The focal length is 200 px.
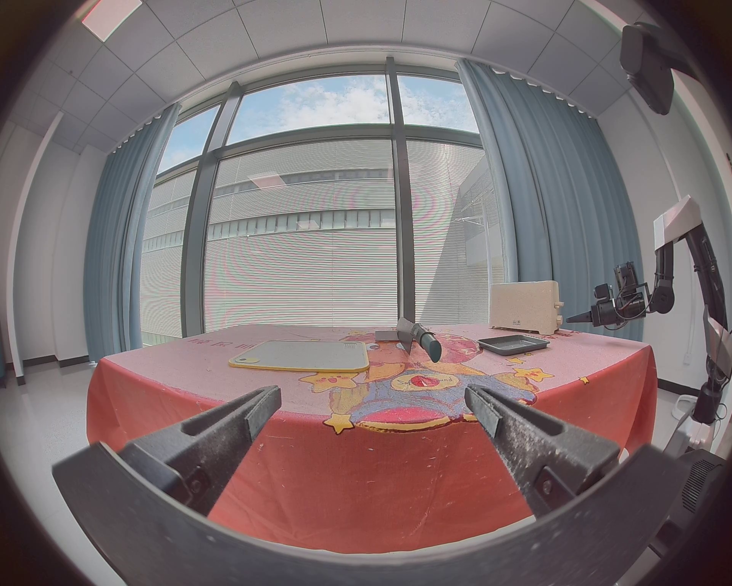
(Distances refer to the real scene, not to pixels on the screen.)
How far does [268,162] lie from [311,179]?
1.284 ft

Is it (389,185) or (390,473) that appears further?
(389,185)

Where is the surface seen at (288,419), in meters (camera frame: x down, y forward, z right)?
(0.124, 0.169, -0.076)

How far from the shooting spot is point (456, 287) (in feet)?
3.775

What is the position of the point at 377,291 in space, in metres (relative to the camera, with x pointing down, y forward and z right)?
(-0.006, 1.150, 0.067)

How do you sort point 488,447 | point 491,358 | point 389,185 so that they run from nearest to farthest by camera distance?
1. point 488,447
2. point 491,358
3. point 389,185

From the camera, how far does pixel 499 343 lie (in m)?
0.422

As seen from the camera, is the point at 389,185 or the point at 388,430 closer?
the point at 388,430

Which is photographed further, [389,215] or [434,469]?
[389,215]

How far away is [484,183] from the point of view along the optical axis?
113.9 cm

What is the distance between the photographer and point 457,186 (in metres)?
1.147

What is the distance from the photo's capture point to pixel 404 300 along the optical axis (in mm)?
1047

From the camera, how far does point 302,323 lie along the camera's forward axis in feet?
3.846

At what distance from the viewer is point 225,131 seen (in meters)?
1.164

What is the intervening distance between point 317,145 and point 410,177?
0.677 metres

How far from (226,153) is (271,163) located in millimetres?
456

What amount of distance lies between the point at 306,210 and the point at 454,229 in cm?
93.0

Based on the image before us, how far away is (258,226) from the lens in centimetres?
117.5

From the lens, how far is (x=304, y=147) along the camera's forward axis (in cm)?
116.3

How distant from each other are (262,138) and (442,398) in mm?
1752

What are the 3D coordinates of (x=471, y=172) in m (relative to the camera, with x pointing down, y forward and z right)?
(-0.825, 1.144, 0.722)

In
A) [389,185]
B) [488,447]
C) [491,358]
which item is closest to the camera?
[488,447]

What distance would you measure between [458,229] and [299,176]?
1.083m
